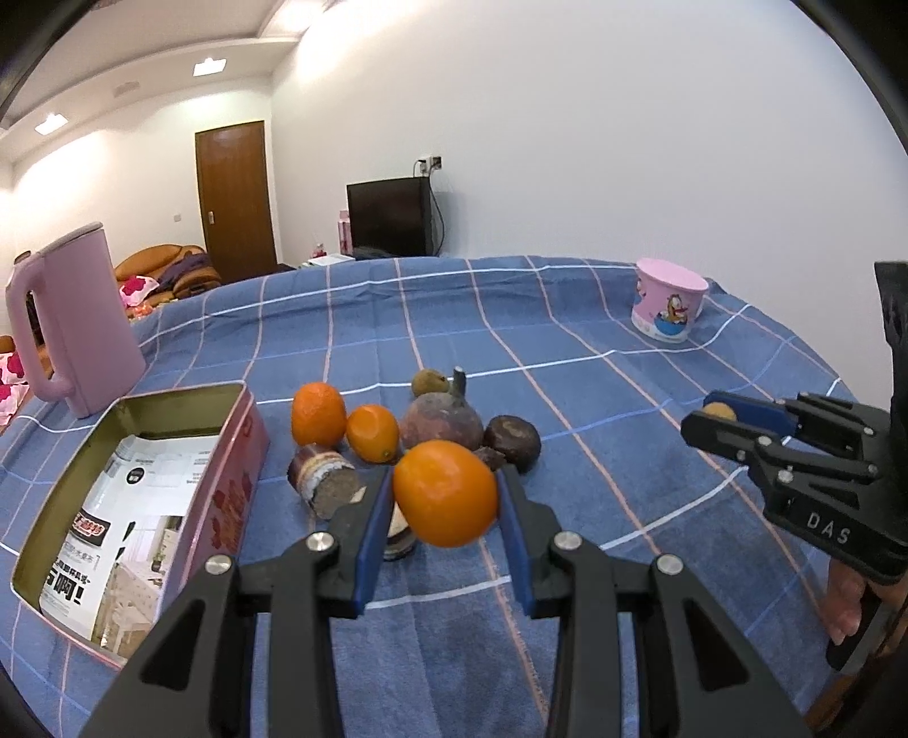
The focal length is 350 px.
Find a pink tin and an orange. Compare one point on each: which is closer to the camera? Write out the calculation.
Pink tin: at (669, 290), depth ≈ 33.3 cm
Orange: at (446, 493), depth ≈ 10.5 cm
Compare the depths: 10.5 < 33.3
Closer to the camera: orange
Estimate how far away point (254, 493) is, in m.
0.189
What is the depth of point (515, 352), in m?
0.340
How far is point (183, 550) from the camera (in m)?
0.106
